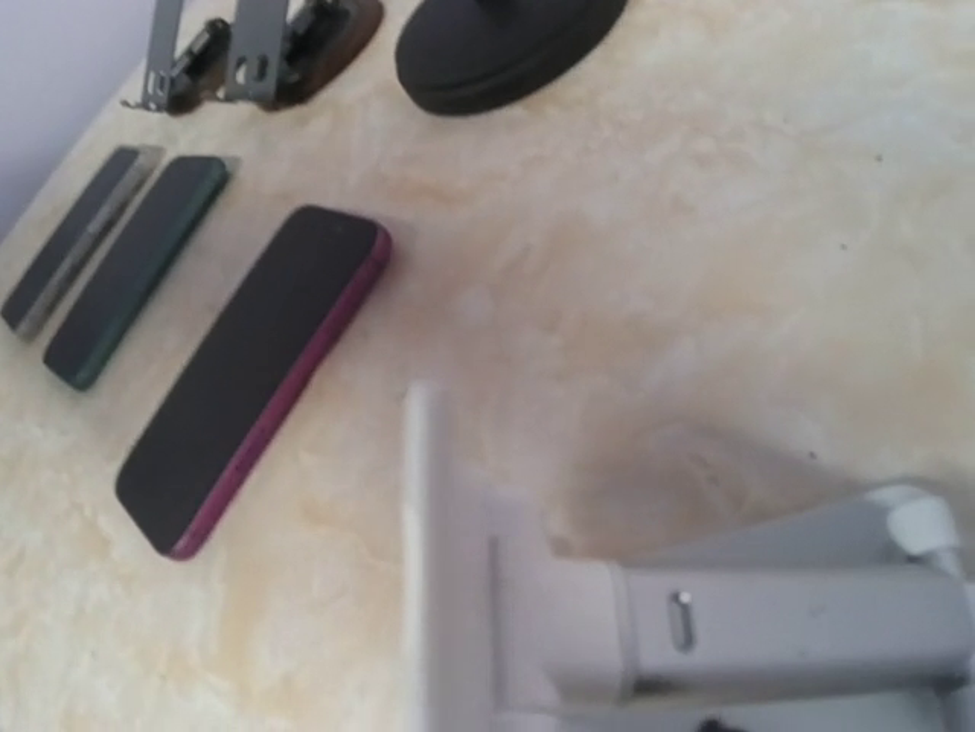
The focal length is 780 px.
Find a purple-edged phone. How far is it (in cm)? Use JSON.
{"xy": [296, 301], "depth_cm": 29.1}
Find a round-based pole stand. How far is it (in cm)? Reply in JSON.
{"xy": [473, 57], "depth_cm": 29.9}
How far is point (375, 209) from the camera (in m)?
0.313
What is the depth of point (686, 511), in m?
0.178
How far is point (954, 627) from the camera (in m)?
0.118
